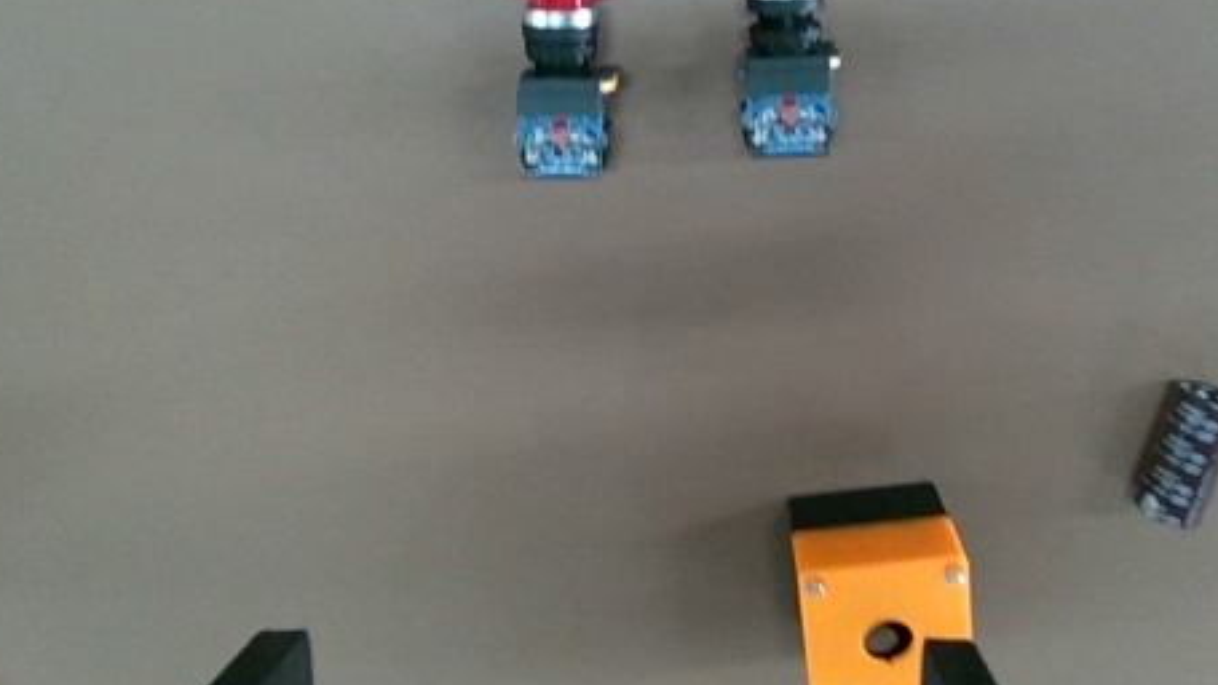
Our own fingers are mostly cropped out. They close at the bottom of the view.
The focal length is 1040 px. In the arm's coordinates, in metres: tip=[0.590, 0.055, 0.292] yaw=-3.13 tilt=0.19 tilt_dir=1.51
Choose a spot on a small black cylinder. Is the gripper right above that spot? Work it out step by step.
Small black cylinder: at (1192, 450)
Spot straight below the gripper: (671, 217)
Error right in the picture ≈ 0.231 m
Error up in the picture ≈ -0.104 m
Picture right, in the arm's axes = (cos(yaw), sin(yaw)) = (cos(-3.13), sin(-3.13)) = (-1.000, -0.012)
Picture up, in the arm's axes = (-sin(yaw), cos(yaw)) = (0.012, -1.000)
Move = error right × picture right + error up × picture up = 0.231 × (-1.000, -0.012) + (-0.104) × (0.012, -1.000) = (-0.232, 0.101) m
Target = tip + move = (0.590, 0.055) + (-0.232, 0.101) = (0.358, 0.156) m
Distance to move = √((-0.232)² + 0.101²) = 0.253 m
Lined up (within 0.02 m)? 0.253 ≥ 0.02, so no
